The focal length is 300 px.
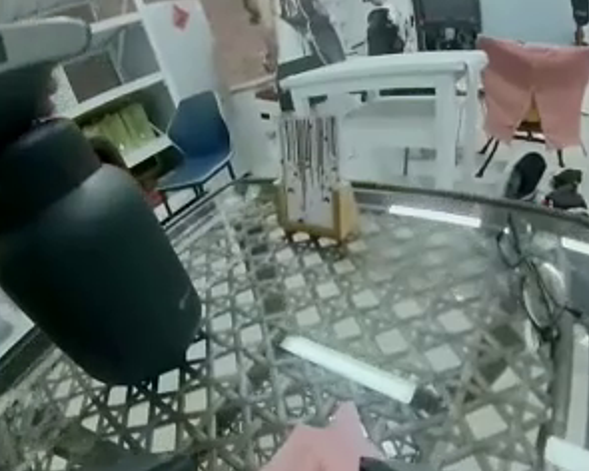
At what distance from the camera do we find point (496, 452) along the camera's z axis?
0.144 metres

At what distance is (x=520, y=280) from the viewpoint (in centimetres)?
24.4

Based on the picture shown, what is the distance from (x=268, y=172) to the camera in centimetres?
274.6

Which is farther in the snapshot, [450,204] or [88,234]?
[450,204]

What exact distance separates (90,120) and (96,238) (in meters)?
2.155

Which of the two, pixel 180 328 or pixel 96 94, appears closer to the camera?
pixel 180 328

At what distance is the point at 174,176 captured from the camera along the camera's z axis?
1764mm

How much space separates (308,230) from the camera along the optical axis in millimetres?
393

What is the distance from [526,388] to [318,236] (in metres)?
0.276

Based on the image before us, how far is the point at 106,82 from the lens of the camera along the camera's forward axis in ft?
6.767

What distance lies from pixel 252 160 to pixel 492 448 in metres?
2.881

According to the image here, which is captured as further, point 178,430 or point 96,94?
point 96,94

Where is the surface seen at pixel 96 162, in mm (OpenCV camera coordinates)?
(-138, -58, 194)

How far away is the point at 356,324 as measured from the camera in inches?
10.23

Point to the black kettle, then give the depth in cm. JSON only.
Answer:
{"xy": [94, 272], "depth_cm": 17.6}

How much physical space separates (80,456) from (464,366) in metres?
0.340

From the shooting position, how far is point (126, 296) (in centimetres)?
19.5

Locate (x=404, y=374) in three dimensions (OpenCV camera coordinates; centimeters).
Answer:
(8.6, 10.2, 20.7)
